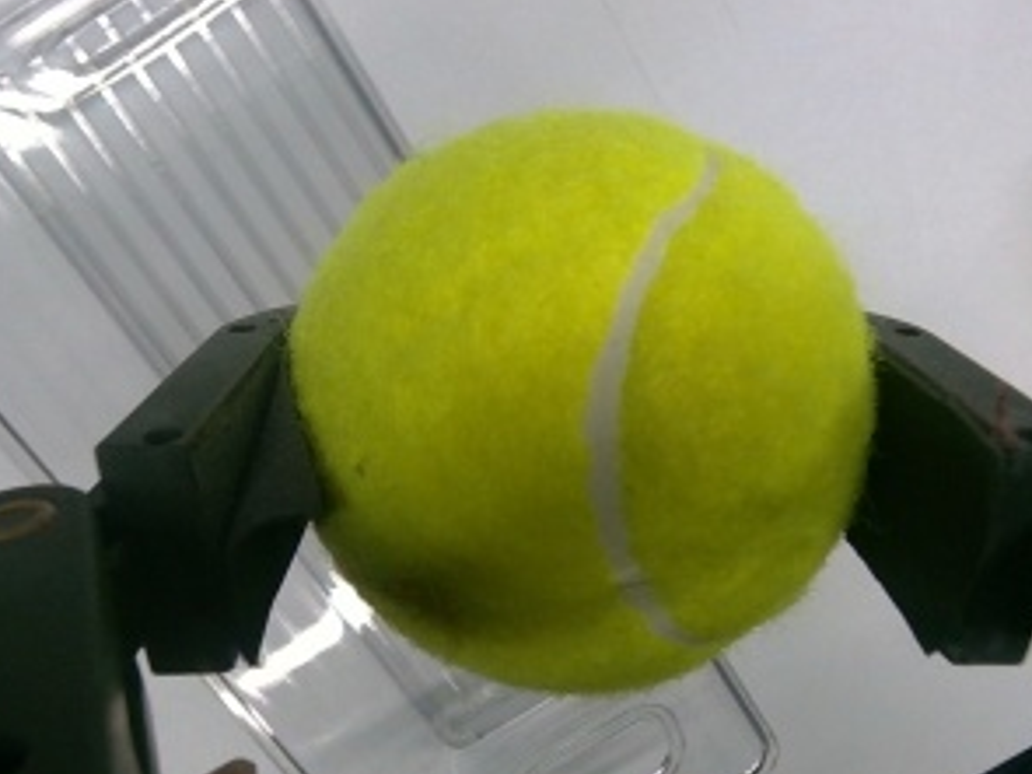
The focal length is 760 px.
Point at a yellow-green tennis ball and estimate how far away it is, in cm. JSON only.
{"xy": [582, 369], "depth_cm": 7.5}
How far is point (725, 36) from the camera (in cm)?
21.2
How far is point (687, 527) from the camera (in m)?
0.08
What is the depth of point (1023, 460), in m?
0.07
